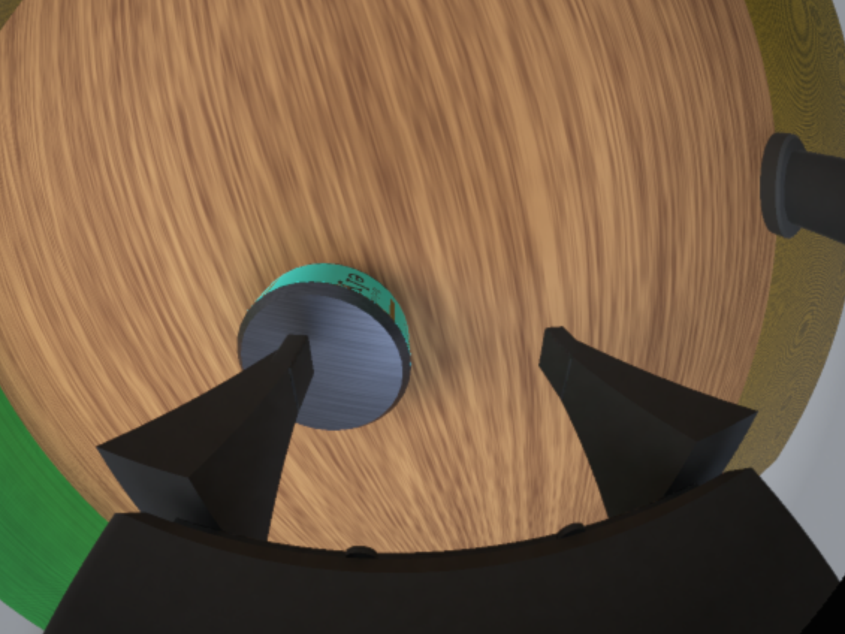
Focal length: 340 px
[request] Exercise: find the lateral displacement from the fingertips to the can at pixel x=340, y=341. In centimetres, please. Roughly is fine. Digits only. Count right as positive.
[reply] -4
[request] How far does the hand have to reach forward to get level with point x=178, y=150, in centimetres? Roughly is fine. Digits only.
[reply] 4
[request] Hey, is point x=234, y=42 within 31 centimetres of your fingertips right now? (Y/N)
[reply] Y
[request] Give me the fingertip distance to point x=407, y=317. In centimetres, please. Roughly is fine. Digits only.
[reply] 5
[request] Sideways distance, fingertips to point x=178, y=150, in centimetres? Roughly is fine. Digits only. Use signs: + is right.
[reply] -13
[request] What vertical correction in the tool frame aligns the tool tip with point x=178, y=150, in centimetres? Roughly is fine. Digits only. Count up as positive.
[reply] 9
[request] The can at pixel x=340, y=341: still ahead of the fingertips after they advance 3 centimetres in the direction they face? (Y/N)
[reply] N
